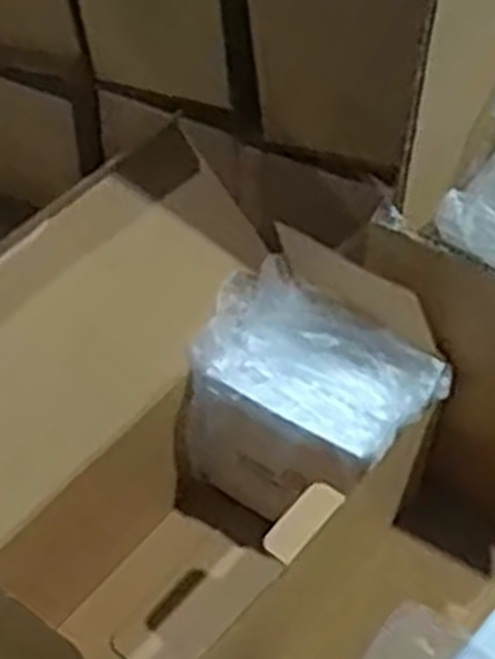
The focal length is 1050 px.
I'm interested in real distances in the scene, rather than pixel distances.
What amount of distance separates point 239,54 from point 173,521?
234 mm

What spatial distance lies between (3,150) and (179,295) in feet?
0.799

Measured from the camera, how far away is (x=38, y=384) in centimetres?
44.0

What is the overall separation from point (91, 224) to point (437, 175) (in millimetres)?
153

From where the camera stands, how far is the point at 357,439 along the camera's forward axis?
44.8 cm

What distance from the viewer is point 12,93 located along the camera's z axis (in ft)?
2.146

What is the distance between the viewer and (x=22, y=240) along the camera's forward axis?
0.434m

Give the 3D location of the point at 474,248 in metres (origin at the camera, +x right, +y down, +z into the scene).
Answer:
(0.089, -0.031, 0.435)

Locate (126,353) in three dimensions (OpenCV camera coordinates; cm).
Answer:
(-5.4, 1.1, 46.8)

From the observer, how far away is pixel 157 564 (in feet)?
1.687

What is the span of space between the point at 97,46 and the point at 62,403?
0.740 feet

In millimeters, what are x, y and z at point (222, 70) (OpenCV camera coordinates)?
(-14, -130, 555)

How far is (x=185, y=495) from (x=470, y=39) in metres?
0.244

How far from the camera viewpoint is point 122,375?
0.468m

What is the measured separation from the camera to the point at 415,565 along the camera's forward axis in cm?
51.2

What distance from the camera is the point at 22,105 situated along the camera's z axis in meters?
0.655

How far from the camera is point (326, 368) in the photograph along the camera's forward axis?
0.468m
